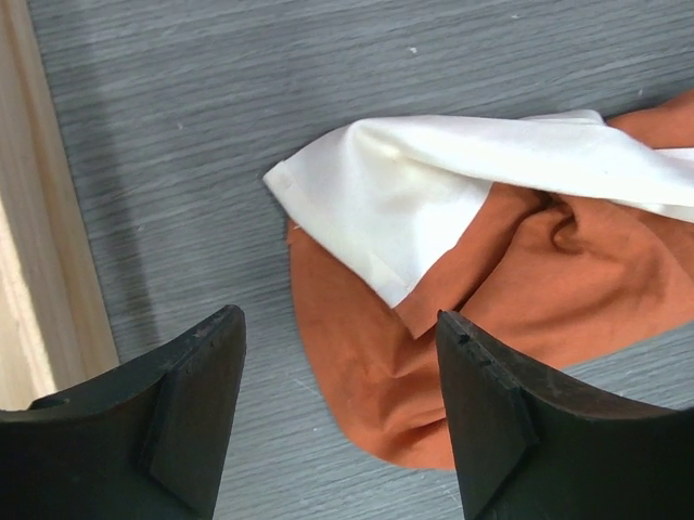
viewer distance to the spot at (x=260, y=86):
180 mm.
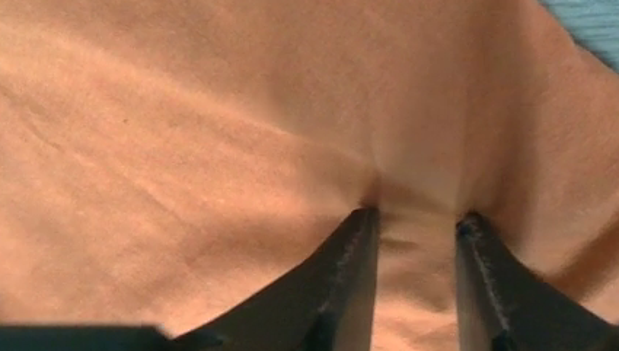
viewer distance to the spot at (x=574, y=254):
128 mm.
